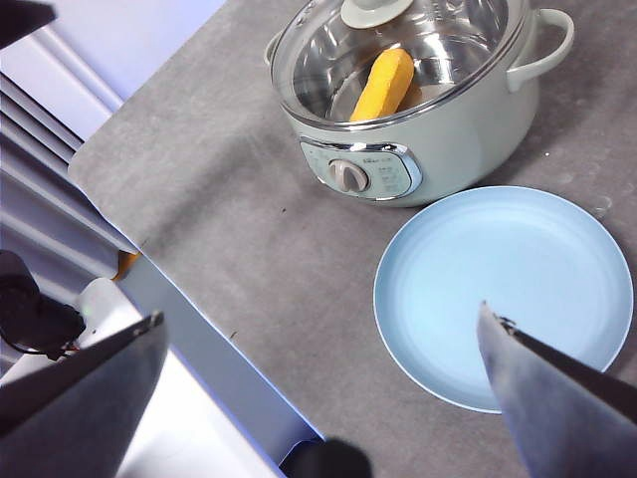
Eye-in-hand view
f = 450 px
From fingertips to the plate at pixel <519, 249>, what's the distance? I need it in centimeters. -> 31.7
Q: lateral offset of the lid at pixel <454, 39> from the end effector's fingertips. I need it in centimeters. Positive means right. -> 13.6
The knob at pixel <350, 178>, relative to the gripper: left side or right side? -> right
What's the remaining forward stroke to the lid at pixel <454, 39>? I need it in centimeters. -> 40.4
